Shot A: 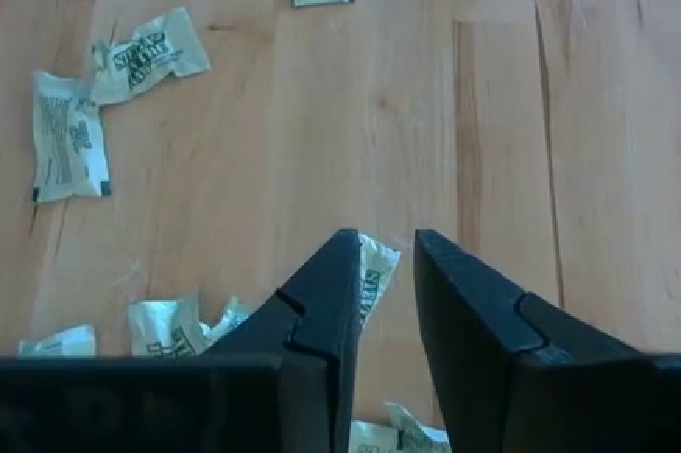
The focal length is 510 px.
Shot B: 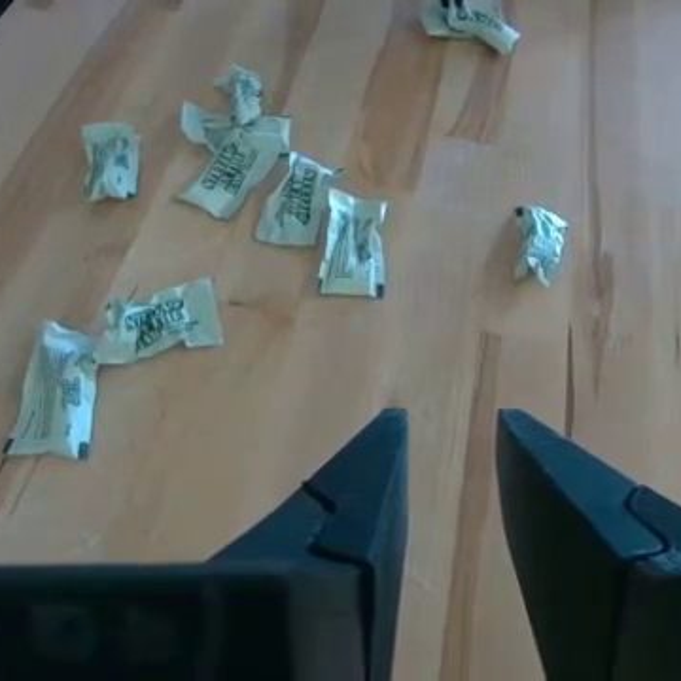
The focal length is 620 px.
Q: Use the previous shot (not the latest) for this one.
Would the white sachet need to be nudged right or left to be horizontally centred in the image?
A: Right.
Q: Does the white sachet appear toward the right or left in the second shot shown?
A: Left.
